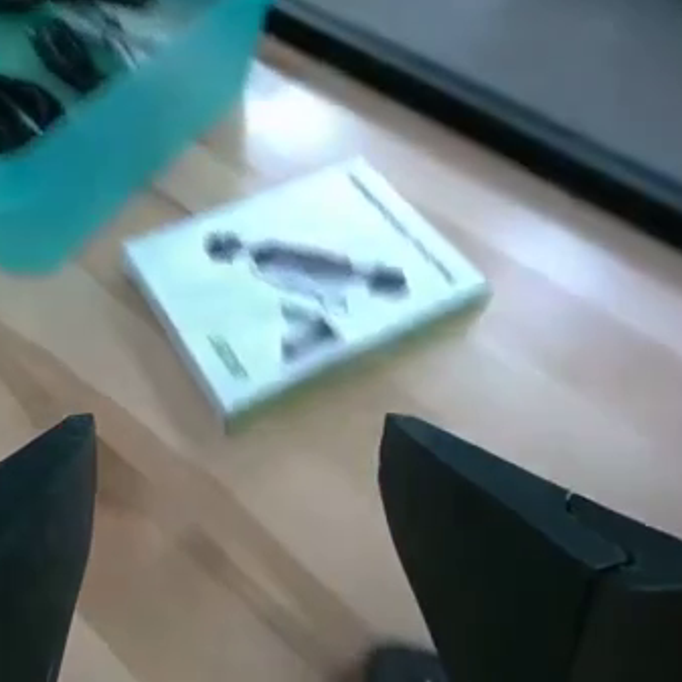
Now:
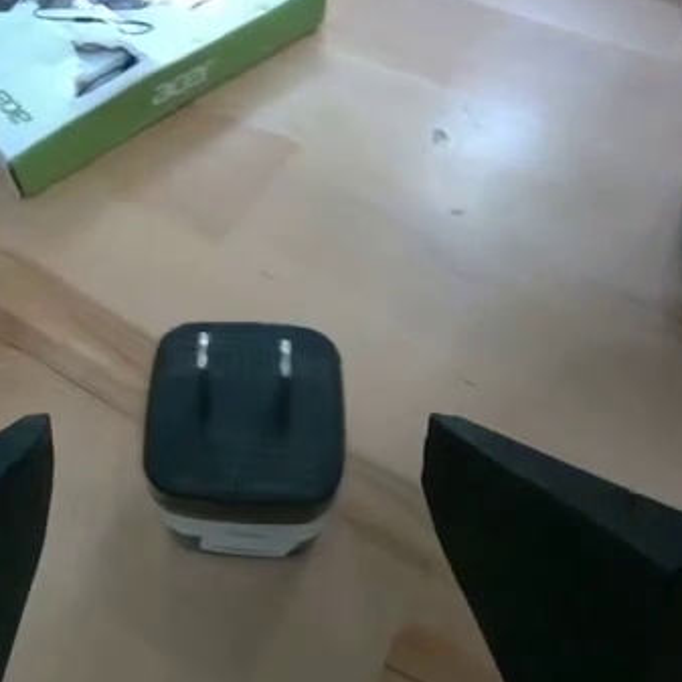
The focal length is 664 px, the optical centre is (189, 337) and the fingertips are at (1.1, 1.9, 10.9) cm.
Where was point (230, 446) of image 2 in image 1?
out of view
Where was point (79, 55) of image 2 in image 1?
[286, 318]
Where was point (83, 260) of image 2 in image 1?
[273, 503]
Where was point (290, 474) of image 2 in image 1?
out of view
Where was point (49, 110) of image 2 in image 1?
[262, 370]
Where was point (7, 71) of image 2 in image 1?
[227, 323]
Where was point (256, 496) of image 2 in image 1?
out of view
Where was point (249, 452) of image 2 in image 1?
out of view
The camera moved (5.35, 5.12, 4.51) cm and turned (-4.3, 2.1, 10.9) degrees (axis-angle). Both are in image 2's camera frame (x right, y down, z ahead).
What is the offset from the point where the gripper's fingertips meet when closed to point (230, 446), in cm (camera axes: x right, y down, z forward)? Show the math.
Same point in image 1: out of view, so can't triangulate
Depth ~ 10.1 cm
Right of the camera = (x - centre x) * depth / focal length = (230 - 189) * 10.1 / 664 = 0.6 cm
Down from the camera = (y - centre y) * depth / focal length = (446 - 337) * 10.1 / 664 = 1.7 cm
Offset = (right, down, depth) - fingertips = (0.6, 1.7, 10.1) - (1.1, 1.9, 10.9) = (-0.5, -0.2, -0.8) cm
Would the fingertips close on that exact spot? yes
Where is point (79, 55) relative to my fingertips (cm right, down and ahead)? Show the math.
Same point in image 1: (286, 318)
Lens distortion: small
With the camera's turn undone = (286, 318) rotated by (4.3, -2.1, -10.9) degrees = (252, 253)
Disparity in y = 253 - 55 = 198 px
Pixels from centre = 253 - 337 = -84 px
Depth = (focal length * move down - pixels from centre * move ahead) / disparity = (664 * 5.12 - (-84) * 4.51) / 198 = (3399.68 - (-378.84)) / 198 = 3778.52 / 198 = 19.1 cm
Right of the camera = (x - centre x) * depth / focal length = (79 - 189) * 19.1 / 664 = -3.2 cm
Down from the camera = (y - centre y) * depth / focal length = (55 - 337) * 19.1 / 664 = -8.1 cm
Offset = (right, down, depth) - fingertips = (-3.2, -8.1, 19.1) - (1.1, 1.9, 10.9) = (-4.3, -10.0, 8.2) cm
Would the fingertips close on that exact spot? no
